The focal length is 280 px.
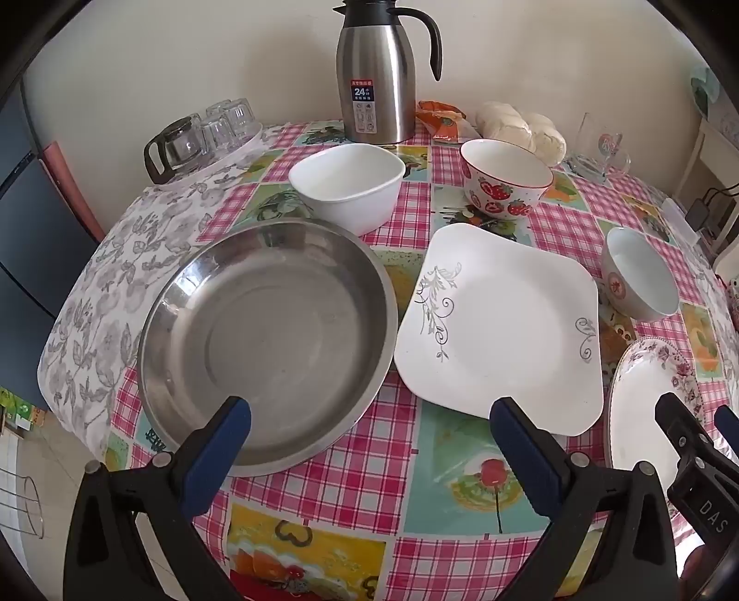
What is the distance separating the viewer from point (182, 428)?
177mm

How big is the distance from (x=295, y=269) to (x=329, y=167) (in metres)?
0.131

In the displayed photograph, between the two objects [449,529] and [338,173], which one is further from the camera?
[338,173]

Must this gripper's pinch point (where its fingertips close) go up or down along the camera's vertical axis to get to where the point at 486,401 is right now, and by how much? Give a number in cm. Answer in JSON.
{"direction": "down", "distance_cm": 2.2}

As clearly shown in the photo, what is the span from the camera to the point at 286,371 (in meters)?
0.215

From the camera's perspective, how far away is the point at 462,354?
0.671ft

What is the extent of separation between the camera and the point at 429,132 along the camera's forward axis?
42.9 centimetres

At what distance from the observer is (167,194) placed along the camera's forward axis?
41.0cm

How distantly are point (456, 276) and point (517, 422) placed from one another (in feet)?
0.570

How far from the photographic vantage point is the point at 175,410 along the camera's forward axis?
18.9 cm

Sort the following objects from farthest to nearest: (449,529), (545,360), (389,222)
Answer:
(389,222), (545,360), (449,529)

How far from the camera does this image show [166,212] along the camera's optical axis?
371mm

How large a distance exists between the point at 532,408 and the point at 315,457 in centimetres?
15.6

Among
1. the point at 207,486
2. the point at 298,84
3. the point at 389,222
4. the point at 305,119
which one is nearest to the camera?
the point at 207,486

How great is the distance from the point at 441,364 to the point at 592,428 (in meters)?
0.147

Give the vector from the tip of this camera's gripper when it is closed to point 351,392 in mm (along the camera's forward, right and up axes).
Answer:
(69, -12, -19)

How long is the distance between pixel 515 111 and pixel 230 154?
521 mm

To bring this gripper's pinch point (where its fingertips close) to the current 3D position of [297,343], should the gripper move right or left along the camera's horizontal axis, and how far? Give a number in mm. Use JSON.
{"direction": "left", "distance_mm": 58}

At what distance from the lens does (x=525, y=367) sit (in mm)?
195

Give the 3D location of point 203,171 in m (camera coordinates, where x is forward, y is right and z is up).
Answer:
(0.408, -0.304, 0.270)

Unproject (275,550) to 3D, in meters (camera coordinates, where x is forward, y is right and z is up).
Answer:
(0.139, -0.065, -0.161)

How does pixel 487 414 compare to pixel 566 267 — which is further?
pixel 566 267

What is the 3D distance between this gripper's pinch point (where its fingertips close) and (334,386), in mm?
81

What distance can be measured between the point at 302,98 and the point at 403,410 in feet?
2.087

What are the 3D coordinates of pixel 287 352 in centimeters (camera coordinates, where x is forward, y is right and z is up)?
(22.3, -6.6, -2.8)

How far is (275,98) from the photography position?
47.3cm

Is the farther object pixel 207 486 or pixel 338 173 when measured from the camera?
pixel 338 173
